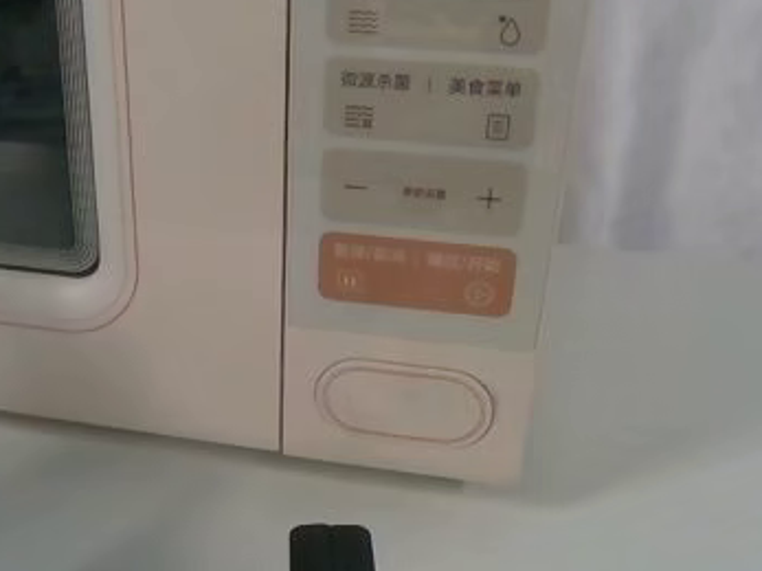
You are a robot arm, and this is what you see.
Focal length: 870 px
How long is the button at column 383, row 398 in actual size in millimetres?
Taking its longest dimension, the button at column 383, row 398 measures about 56 millimetres.

